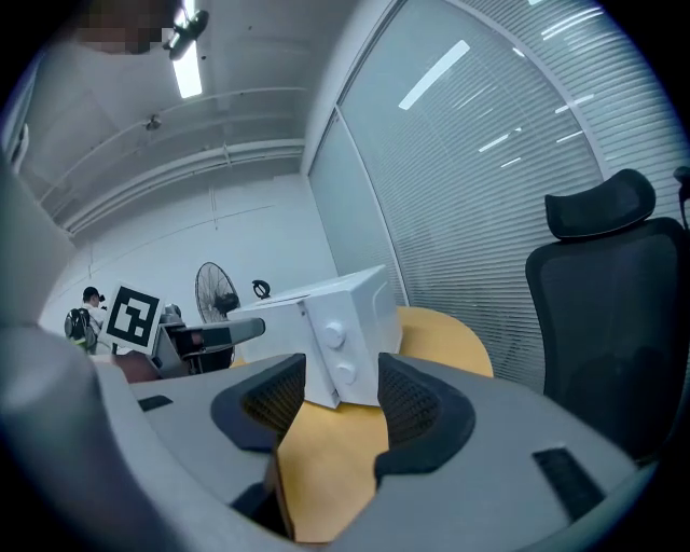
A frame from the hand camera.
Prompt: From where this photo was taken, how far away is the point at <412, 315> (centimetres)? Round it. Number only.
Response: 69

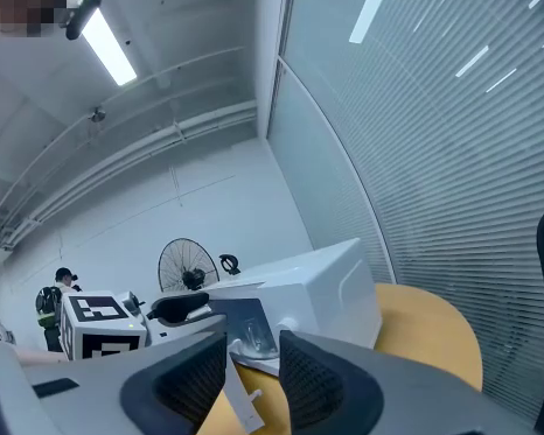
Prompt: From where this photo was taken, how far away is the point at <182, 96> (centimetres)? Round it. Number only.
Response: 198

